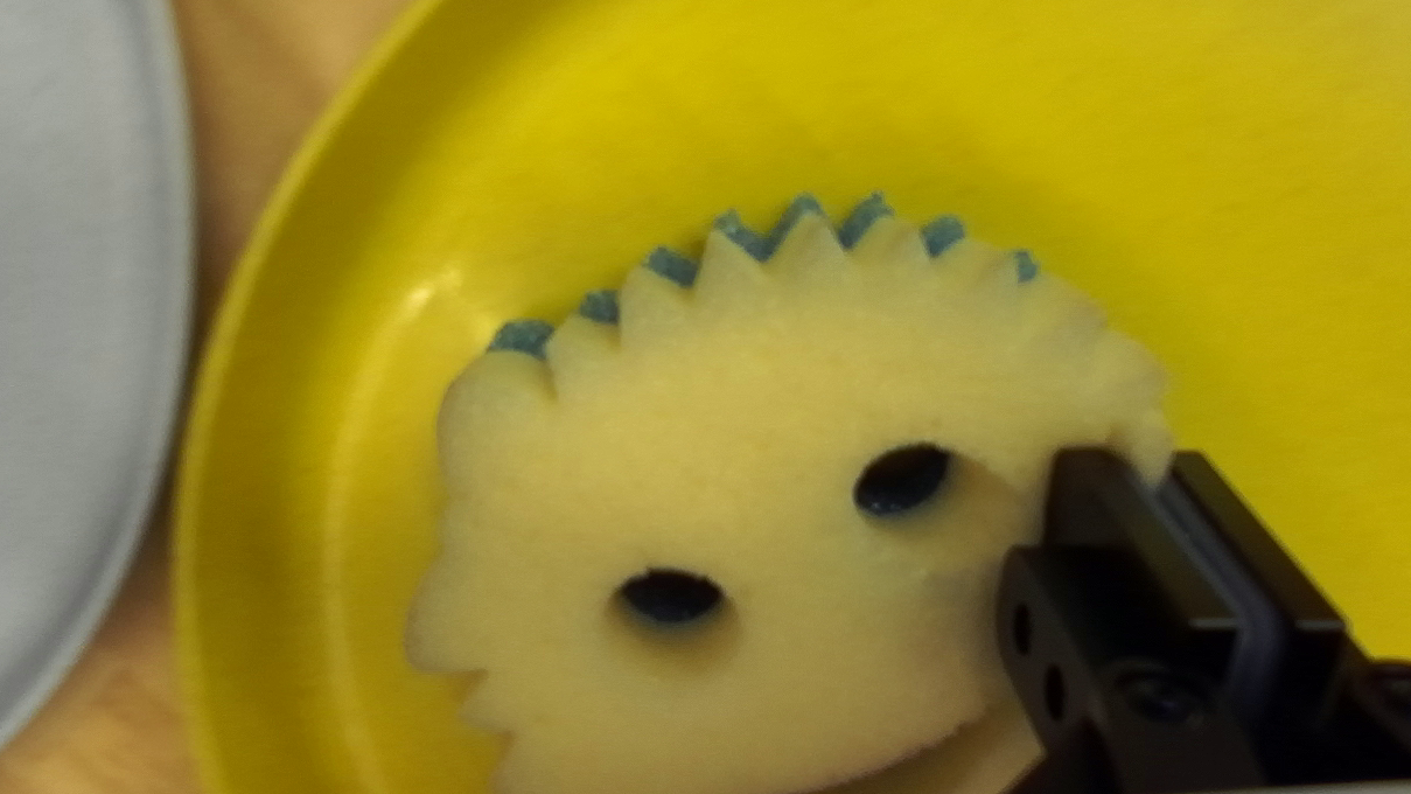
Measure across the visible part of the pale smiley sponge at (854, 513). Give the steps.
Actual span ≈ 9.9 cm
Endpoints: (461, 712), (1157, 360)
Span in pixels = √((1157 − 461)² + (712 − 360)²) = 780 px
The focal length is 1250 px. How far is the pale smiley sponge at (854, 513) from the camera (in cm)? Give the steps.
Depth = focal length × actual span / span in pixels = 1250 × 9.9 / 780 = 15.9 cm
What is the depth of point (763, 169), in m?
0.18
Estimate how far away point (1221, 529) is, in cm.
13.2
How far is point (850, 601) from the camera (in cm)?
16.0
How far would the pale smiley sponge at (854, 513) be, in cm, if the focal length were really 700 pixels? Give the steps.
Depth = focal length × actual span / span in pixels = 700 × 9.9 / 780 = 8.9 cm
